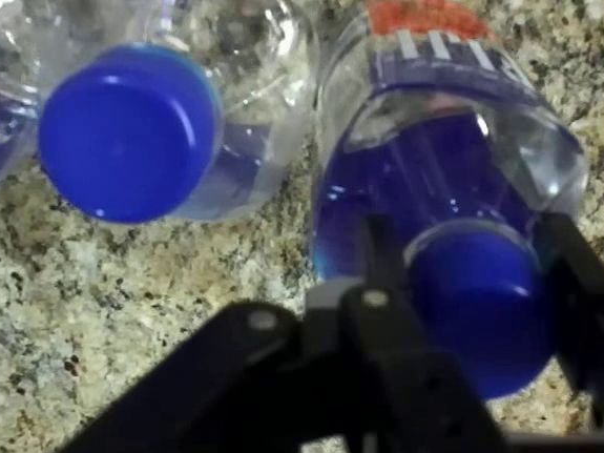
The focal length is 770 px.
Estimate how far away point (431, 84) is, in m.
0.187
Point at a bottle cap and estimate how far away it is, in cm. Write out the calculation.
Location: (474, 270)
Edge pixels: (462, 230), (503, 394)
Size in the image = √((503 - 462)² + (394 - 230)²) = 169 px
Actual size ≈ 3.3 cm
Depth = focal length × actual size / size in the image = 770 × 3.3 / 169 = 15.0 cm
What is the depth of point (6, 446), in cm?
36.9
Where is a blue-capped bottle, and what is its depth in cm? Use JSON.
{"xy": [450, 152], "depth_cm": 17.3}
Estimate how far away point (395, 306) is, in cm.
12.5
